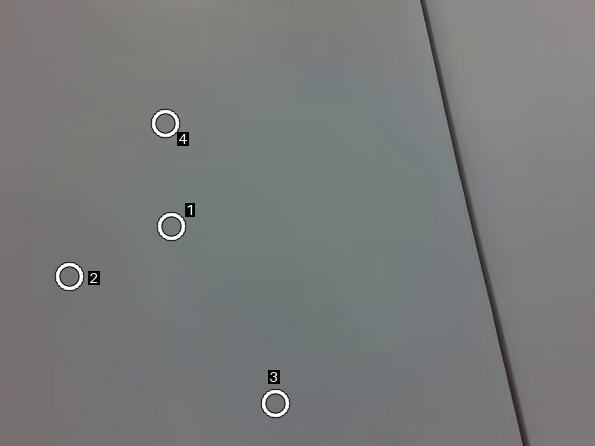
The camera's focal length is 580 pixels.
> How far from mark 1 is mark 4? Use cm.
6.5
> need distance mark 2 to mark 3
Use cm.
12.6
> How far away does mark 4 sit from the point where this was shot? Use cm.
34.4
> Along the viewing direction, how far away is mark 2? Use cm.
30.8
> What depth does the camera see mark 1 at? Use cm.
32.3
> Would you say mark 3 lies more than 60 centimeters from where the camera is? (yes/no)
No.
